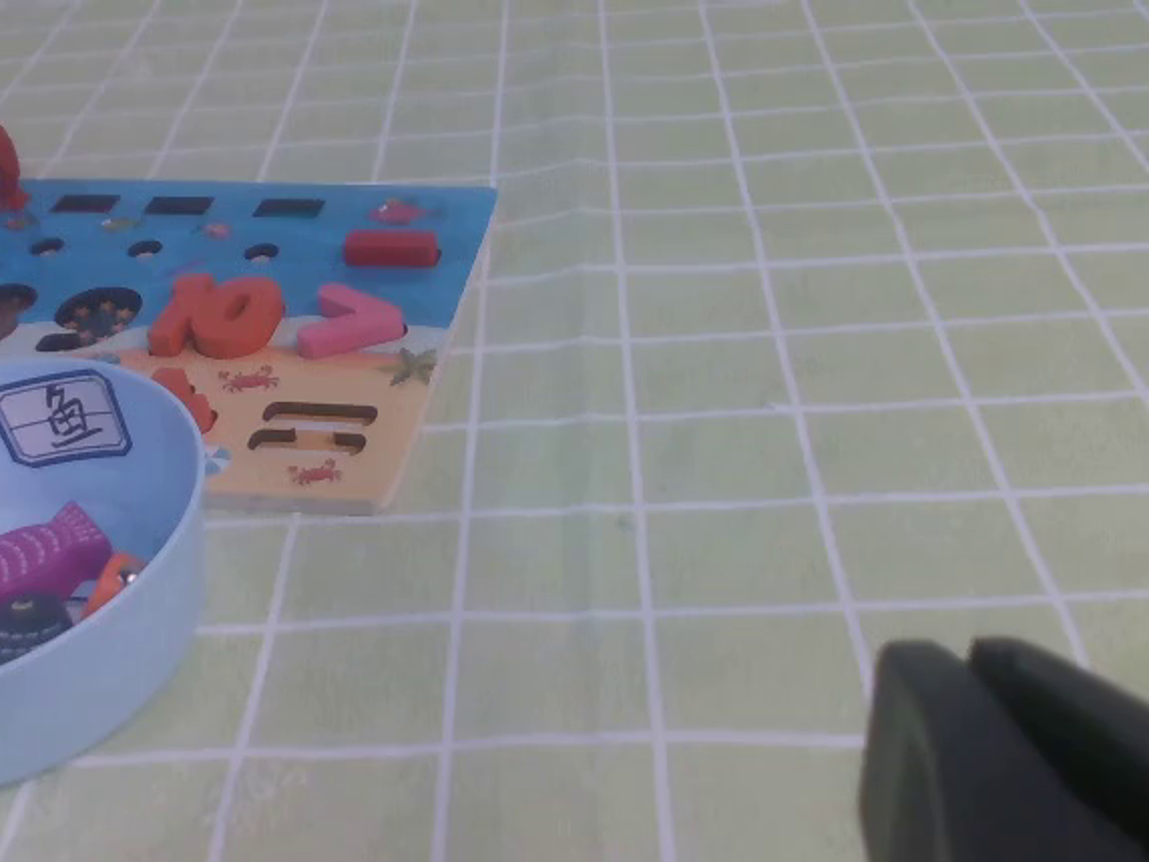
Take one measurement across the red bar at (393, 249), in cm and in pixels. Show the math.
Actual size ≈ 3.4 cm
Endpoints: (342, 249), (438, 249)
Size in the image = 438 - 342 = 96 px
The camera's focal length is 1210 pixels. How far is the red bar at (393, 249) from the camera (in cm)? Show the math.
Distance from the camera = focal length * actual size / size in the image = 1210 * 3.4 / 96 = 42.9 cm
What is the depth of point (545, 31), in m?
0.585
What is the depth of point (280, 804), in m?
0.269
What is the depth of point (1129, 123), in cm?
46.0
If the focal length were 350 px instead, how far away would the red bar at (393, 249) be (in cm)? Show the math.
Distance from the camera = focal length * actual size / size in the image = 350 * 3.4 / 96 = 12.4 cm
